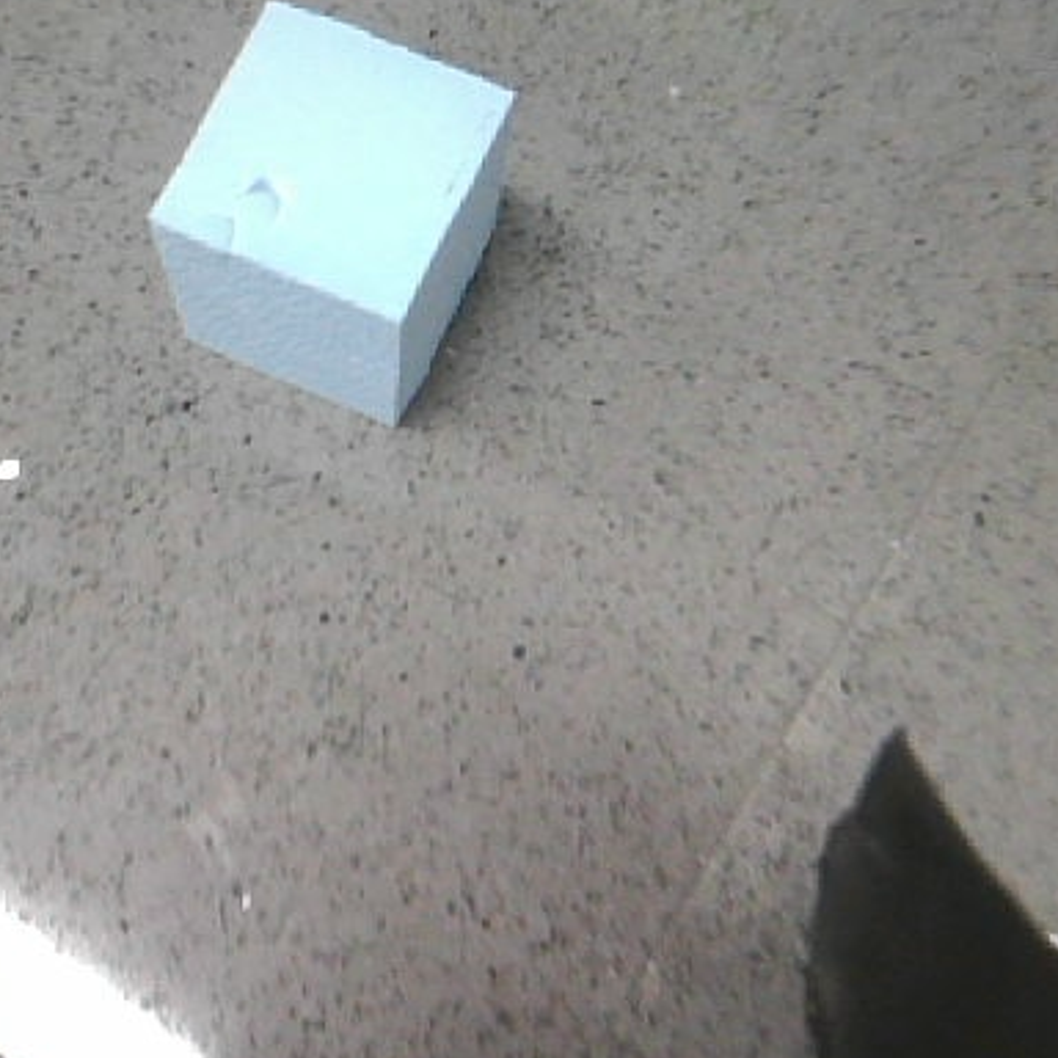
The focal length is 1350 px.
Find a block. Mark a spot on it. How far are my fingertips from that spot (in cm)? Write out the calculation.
Where the fingertips would meet: at (390, 943), depth ~ 11.7 cm
Block: at (323, 216), depth ~ 28.6 cm
Ahead = object depth - fingertip depth = 28.6 - 11.7 = 16.9 cm
Right of the fingertips ~ -1.0 cm
Down from the fingertips ~ -10.7 cm
Straight-line distance = sqrt(ahead**2 + right**2 + down**2) = sqrt(16.9**2 + (-1.0)**2 + (-10.7)**2) = 20.0 cm
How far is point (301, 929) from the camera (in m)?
0.305
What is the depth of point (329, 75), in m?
0.295
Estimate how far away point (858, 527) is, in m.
0.331
